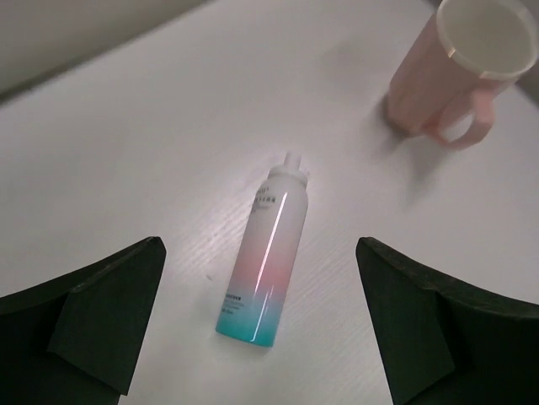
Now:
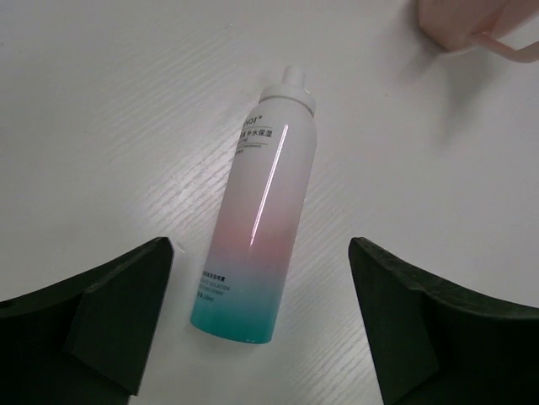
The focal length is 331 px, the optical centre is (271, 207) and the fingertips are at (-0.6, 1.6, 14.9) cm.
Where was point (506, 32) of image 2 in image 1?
[446, 128]
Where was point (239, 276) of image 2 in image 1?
[251, 297]
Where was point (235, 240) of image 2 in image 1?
[248, 273]
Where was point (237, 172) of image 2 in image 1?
[251, 226]
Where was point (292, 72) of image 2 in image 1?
[291, 158]
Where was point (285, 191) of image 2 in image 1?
[285, 241]
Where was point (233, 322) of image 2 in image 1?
[246, 328]
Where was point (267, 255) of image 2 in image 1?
[271, 284]
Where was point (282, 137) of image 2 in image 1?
[282, 203]
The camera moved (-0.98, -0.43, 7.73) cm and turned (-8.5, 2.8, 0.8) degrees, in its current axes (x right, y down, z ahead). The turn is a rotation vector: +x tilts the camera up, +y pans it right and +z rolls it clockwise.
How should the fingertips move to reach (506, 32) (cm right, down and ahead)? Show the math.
Match in image 1: (446, 128)
Lens distortion: small
Without the rotation = (446, 128) rotated by (8.5, -2.8, -0.8) degrees = (432, 74)
Disparity in x = 432 - 506 = -74 px
Pixels from centre = 432 - 271 = 161 px
Depth = (focal length * move right - pixels from centre * move ahead) / disparity = (331 * (-0.98) - 161 * 7.73) / (-74) = (-324.38 - 1244.53) / (-74) = -1568.91 / (-74) = 21.2 cm
Right of the camera ~ 15.3 cm
Down from the camera ~ -11.4 cm
Offset = (right, down, depth) - fingertips = (15.3, -11.4, 21.2) - (-0.6, 1.6, 14.9) = (15.9, -13.0, 6.3) cm
Would the fingertips close on that exact spot? no
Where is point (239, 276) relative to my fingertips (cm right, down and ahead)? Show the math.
Match in image 1: (251, 297)
Lens distortion: small
Without the rotation = (251, 297) rotated by (8.5, -2.8, -0.8) degrees = (236, 247)
Disparity in y = 247 - 276 = -29 px
Pixels from centre = 247 - 207 = 40 px
Depth = (focal length * move down - pixels from centre * move ahead) / disparity = (331 * (-0.43) - 40 * 7.73) / (-29) = (-142.33 - 309.2) / (-29) = -451.53 / (-29) = 15.6 cm
Right of the camera = (x - centre x) * depth / focal length = (239 - 271) * 15.6 / 331 = -1.5 cm
Down from the camera = (y - centre y) * depth / focal length = (276 - 207) * 15.6 / 331 = 3.3 cm
Offset = (right, down, depth) - fingertips = (-1.5, 3.3, 15.6) - (-0.6, 1.6, 14.9) = (-0.9, 1.7, 0.7) cm
Would the fingertips close on that exact spot? maybe
